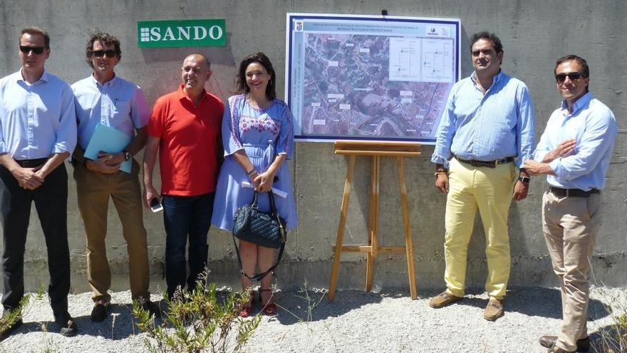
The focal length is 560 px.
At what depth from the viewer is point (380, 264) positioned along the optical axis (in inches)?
201

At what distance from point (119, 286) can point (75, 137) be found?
1564mm

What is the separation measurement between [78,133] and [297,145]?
1785 millimetres

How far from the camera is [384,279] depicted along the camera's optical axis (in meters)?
5.14

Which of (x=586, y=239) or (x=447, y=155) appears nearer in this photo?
(x=586, y=239)

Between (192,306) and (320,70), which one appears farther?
(320,70)

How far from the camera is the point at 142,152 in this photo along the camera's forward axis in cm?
495

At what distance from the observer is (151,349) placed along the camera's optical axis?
9.71 feet

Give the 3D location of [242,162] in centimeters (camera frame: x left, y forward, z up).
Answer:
(55, 434, 10)

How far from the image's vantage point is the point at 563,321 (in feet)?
12.7

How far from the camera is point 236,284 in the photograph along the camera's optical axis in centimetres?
508

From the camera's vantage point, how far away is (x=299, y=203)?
5.02 m

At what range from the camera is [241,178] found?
14.4ft

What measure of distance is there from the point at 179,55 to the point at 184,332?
2810 mm

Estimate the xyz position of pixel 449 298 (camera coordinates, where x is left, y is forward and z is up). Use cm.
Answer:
(-114, 473, -103)

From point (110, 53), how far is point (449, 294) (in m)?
3.36

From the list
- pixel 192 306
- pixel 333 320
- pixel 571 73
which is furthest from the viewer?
pixel 333 320

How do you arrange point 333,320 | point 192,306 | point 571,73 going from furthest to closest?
point 333,320
point 571,73
point 192,306

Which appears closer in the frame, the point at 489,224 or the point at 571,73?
the point at 571,73

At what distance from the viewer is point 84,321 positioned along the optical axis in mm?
4449

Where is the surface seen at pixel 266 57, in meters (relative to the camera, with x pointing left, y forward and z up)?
(0.38, 4.52, 0.96)

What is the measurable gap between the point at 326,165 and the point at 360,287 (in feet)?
3.82

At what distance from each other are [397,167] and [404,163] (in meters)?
0.08
